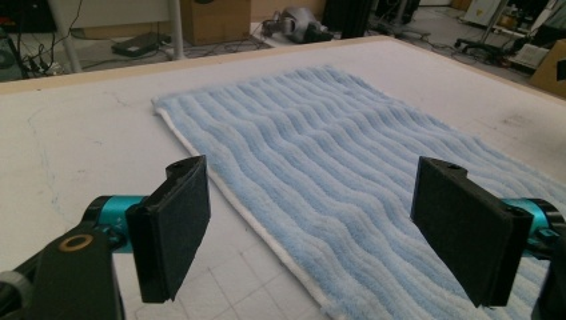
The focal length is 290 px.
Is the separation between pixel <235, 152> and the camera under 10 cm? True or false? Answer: False
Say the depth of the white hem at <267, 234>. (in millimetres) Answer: 184
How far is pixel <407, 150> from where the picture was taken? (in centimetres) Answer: 27.9
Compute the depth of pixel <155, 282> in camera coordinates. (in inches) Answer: 2.7
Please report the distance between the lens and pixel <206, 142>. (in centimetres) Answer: 25.1
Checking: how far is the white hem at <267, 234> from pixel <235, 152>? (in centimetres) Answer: 8.7
